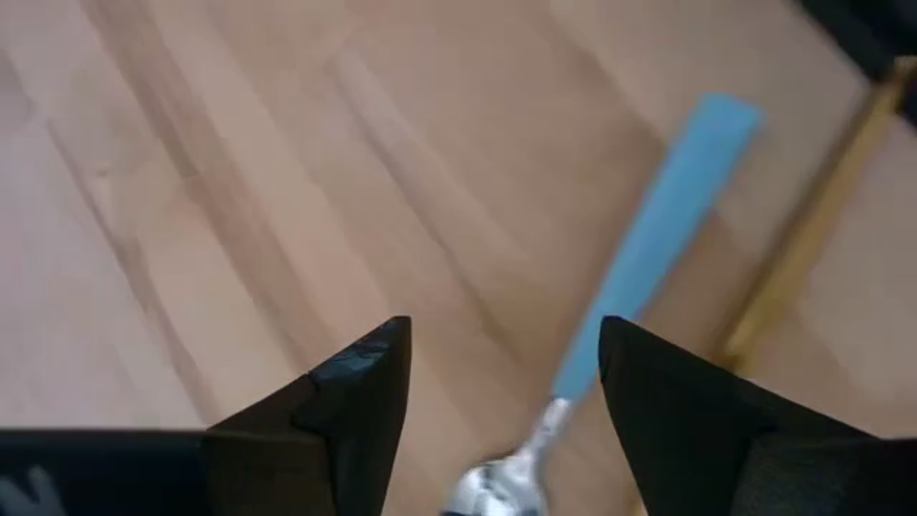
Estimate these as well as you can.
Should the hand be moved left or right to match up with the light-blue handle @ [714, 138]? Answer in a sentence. Relative to my fingers, the light-blue handle is on my right.
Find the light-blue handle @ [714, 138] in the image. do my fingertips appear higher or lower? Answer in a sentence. In the image, the fingertips appear lower than the light-blue handle @ [714, 138].
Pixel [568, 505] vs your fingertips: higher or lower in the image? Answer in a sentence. Pixel [568, 505] is lower in the image.
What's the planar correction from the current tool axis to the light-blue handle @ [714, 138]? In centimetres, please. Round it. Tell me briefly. You'd move 5 cm right and 5 cm up.
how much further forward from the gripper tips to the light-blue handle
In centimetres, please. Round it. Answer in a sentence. Only counting the approach direction, the light-blue handle is forward of the fingertip plane by 2 cm.
